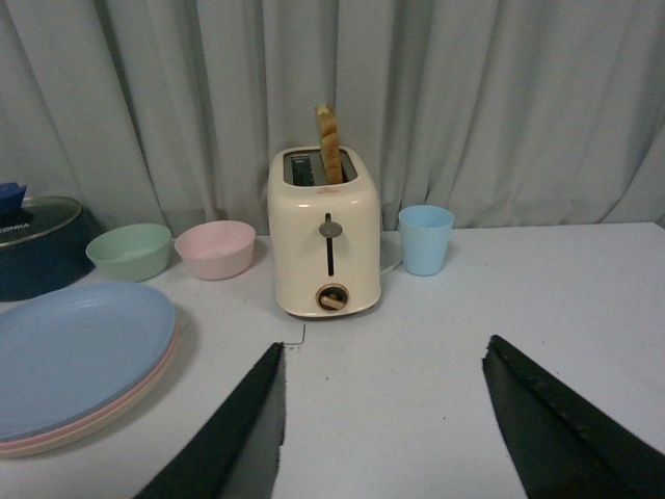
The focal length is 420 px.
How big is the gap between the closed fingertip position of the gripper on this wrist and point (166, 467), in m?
0.051

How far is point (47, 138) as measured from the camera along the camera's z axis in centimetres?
57.6

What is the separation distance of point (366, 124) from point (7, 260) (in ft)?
1.613

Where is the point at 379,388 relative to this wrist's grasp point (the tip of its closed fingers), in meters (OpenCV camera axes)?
(0.038, 0.109, 0.305)

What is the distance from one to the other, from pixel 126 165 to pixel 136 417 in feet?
1.219

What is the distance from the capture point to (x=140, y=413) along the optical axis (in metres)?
0.381

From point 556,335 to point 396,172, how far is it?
1.014 ft

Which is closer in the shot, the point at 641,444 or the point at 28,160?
the point at 641,444

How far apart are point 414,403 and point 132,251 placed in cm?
47.7

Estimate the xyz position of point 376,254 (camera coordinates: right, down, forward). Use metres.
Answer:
(0.050, 0.000, 0.479)

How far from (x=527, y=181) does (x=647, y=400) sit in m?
0.356

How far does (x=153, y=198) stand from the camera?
0.629 meters

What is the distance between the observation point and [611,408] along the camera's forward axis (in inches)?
15.12

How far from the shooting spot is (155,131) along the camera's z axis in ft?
1.879

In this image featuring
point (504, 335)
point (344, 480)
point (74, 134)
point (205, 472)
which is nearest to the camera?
point (205, 472)

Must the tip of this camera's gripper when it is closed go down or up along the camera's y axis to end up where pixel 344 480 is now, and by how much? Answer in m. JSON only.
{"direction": "down", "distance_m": 0.158}

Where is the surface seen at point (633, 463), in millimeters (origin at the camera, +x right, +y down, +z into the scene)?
(44, 31, 61)

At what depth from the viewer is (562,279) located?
22.60 inches

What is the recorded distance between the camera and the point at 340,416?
37.7cm

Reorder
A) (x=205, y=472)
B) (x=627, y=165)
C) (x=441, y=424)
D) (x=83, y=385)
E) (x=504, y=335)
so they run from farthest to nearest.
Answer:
(x=627, y=165)
(x=504, y=335)
(x=83, y=385)
(x=441, y=424)
(x=205, y=472)

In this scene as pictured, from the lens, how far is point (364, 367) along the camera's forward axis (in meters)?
0.428

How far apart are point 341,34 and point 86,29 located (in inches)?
12.02

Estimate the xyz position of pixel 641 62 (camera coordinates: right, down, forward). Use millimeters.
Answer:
(413, -256, 548)

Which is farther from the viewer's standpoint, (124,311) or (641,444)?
(124,311)

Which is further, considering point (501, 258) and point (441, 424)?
point (501, 258)

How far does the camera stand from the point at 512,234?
68.1 centimetres

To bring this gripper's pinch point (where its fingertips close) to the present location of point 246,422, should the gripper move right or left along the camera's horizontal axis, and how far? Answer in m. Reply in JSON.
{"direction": "left", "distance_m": 0.023}
